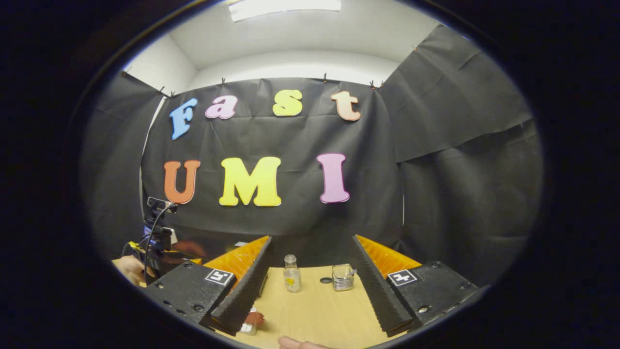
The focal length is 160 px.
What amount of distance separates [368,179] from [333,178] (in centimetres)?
22.4

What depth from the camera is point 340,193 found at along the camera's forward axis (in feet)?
2.81

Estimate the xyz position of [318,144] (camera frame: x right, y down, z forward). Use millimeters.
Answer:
(44, -220, 893)

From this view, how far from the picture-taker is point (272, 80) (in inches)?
37.89

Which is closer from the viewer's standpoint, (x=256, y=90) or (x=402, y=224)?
(x=402, y=224)

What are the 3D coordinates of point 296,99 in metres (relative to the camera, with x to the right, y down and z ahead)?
(-0.101, -0.607, 0.941)

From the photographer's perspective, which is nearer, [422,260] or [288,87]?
[422,260]

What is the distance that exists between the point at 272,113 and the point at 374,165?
74.8 centimetres

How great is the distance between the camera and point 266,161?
2.788ft

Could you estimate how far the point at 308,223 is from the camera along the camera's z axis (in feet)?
2.67

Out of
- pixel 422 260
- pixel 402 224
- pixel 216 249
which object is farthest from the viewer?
pixel 402 224

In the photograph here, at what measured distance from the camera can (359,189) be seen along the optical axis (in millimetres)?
883

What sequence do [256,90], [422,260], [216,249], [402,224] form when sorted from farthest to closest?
1. [256,90]
2. [402,224]
3. [216,249]
4. [422,260]

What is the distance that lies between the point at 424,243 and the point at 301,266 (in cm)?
69.8

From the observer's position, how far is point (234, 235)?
0.74m

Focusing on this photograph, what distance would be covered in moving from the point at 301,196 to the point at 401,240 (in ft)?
2.27

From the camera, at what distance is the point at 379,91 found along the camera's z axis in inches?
40.78

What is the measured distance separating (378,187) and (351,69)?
1.40 metres

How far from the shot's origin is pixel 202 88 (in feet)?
2.86

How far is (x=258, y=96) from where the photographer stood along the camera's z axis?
3.024 ft

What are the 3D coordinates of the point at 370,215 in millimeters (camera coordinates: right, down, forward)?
(355, 256, 852)

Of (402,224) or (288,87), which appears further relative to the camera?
(288,87)

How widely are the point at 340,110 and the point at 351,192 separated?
0.61 metres
